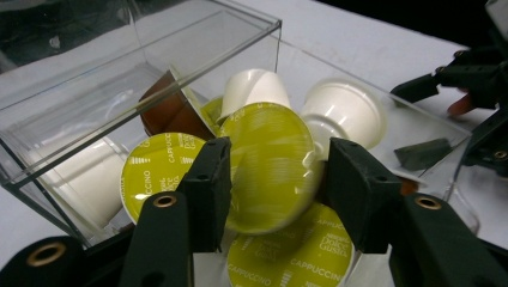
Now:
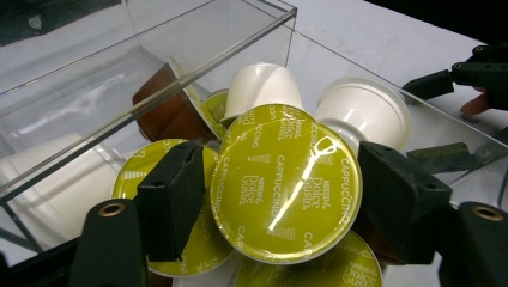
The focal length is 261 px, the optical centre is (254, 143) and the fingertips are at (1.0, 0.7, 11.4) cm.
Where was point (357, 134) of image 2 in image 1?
[337, 128]
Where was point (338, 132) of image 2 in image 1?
[321, 125]
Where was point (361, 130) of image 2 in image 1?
[340, 124]
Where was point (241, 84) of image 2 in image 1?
[234, 87]
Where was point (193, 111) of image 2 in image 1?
[191, 111]
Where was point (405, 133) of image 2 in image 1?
[381, 127]
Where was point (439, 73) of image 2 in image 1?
[424, 77]
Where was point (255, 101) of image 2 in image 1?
[246, 100]
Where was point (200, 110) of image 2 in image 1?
[198, 111]
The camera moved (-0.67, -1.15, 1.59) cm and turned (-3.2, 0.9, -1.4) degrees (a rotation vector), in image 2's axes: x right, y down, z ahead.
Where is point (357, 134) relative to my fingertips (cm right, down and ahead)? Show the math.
Same point in image 1: (337, 128)
Lens distortion: small
Without the rotation = (337, 128) rotated by (3.2, -0.9, 1.4) degrees = (333, 115)
Disparity in x = 333 − 357 = -24 px
Pixels from centre = 333 − 254 = 79 px
Depth = (focal length × move right − pixels from centre × move ahead) ÷ disparity = (261 × (-0.67) − 79 × 1.59) ÷ (-24) = (-174.87 − 125.61) ÷ (-24) = -300.48 ÷ (-24) = 12.5 cm
Right of the camera = (x − centre x) × depth ÷ focal length = (357 − 254) × 12.5 ÷ 261 = 4.9 cm
Down from the camera = (y − centre y) × depth ÷ focal length = (134 − 143) × 12.5 ÷ 261 = -0.4 cm
From the fingertips = (right, down, depth) − fingertips = (4.9, -0.4, 12.5) − (1.0, 0.7, 11.4) = (3.9, -1.1, 1.1) cm
Between the fingers? maybe
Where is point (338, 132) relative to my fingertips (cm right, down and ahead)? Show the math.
Same point in image 1: (321, 125)
Lens distortion: small
Without the rotation = (321, 125) rotated by (3.2, -0.9, 1.4) degrees = (318, 112)
Disparity in x = 318 − 338 = -20 px
Pixels from centre = 318 − 254 = 64 px
Depth = (focal length × move right − pixels from centre × move ahead) ÷ disparity = (261 × (-0.67) − 64 × 1.59) ÷ (-20) = (-174.87 − 101.76) ÷ (-20) = -276.63 ÷ (-20) = 13.8 cm
Right of the camera = (x − centre x) × depth ÷ focal length = (338 − 254) × 13.8 ÷ 261 = 4.4 cm
Down from the camera = (y − centre y) × depth ÷ focal length = (132 − 143) × 13.8 ÷ 261 = -0.6 cm
From the fingertips = (right, down, depth) − fingertips = (4.4, -0.6, 13.8) − (1.0, 0.7, 11.4) = (3.4, -1.3, 2.4) cm
Between the fingers? no
